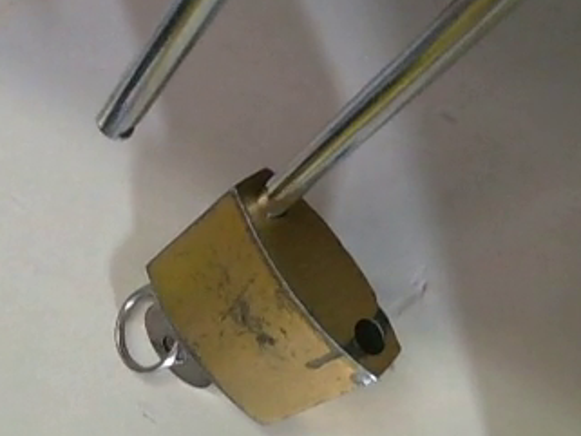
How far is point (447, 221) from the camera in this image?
0.101 m

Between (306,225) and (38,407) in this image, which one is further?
(38,407)

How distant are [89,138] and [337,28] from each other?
2.01 inches

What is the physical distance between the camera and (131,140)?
5.01 inches

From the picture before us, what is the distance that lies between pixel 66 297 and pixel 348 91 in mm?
65

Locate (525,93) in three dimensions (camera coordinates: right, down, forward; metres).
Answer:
(0.032, -0.017, 0.097)

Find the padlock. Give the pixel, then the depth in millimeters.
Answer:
(266, 326), 89 millimeters

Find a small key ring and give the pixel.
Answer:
(134, 335)

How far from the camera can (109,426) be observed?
125 mm

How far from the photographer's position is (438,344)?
100 millimetres

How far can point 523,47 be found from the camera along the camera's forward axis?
0.321 feet

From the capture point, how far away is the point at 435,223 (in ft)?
0.333

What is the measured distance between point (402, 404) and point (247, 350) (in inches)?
1.00

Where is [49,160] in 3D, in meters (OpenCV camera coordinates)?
(-0.046, -0.011, 0.136)

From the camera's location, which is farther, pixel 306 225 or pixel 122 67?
pixel 122 67

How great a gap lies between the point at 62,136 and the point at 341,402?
72 mm

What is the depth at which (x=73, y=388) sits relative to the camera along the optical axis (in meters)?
0.129

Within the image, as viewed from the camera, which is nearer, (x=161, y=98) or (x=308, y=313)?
(x=308, y=313)

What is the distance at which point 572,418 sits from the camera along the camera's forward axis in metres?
0.091
